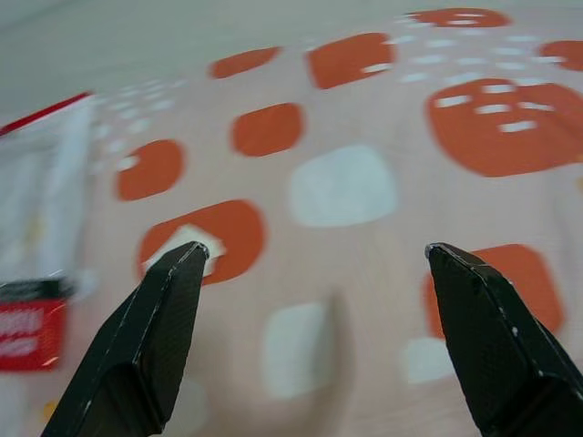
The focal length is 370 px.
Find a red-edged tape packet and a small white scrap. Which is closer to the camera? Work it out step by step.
Red-edged tape packet: at (33, 305), depth ≈ 19.1 cm
Small white scrap: at (187, 234), depth ≈ 21.1 cm
Depths: 19.1 < 21.1
Closer: red-edged tape packet
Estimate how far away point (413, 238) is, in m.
0.19
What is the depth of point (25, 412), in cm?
20.0
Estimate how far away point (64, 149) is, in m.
0.24
